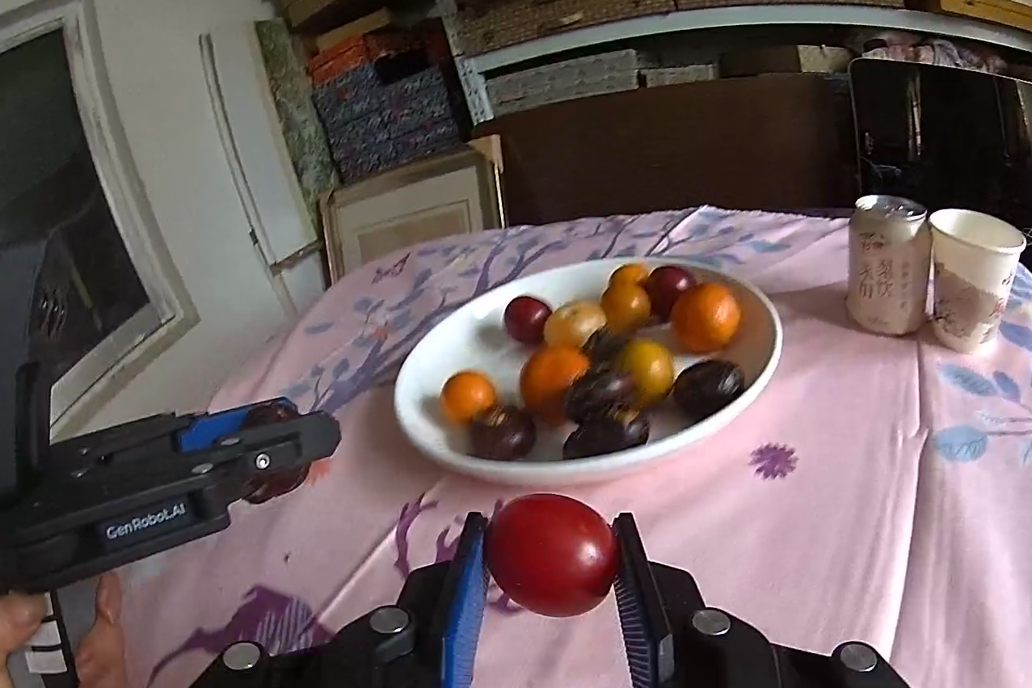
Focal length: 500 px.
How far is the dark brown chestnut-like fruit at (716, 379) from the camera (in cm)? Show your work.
Actual span: about 3.8 cm
Edges: (678, 405), (737, 366)
Span in the image = sqrt((737 - 678)^2 + (405 - 366)^2) = 71 px
Depth = focal length * actual span / span in the image = 500 * 3.8 / 71 = 26.8 cm
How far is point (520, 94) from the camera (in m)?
1.110
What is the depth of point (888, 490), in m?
0.203
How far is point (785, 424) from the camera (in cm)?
26.2
